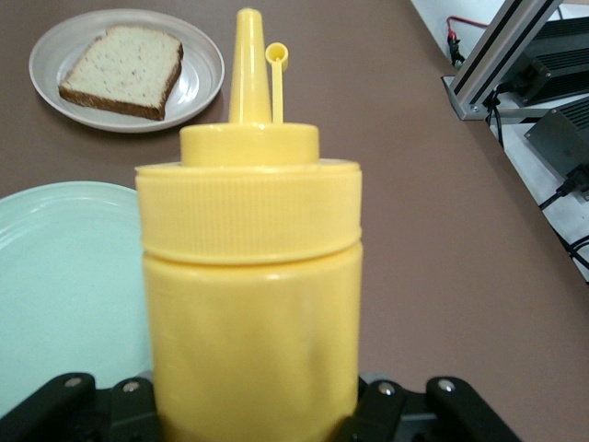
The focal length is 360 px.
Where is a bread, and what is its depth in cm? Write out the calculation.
Location: (125, 74)
Edge pixels: (78, 59), (177, 79)
Size in pixels = √((177 - 78)² + (79 - 59)²) = 101 px
Actual size ≈ 10.9 cm
Distance from the camera = focal length · actual size / size in pixels = 360 · 10.9 / 101 = 38.9 cm
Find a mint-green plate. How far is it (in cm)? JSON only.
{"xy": [72, 304], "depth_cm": 27.4}
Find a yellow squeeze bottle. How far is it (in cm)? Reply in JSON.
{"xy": [250, 223], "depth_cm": 7.0}
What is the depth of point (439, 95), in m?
0.51
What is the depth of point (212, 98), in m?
0.39
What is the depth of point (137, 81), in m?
0.39
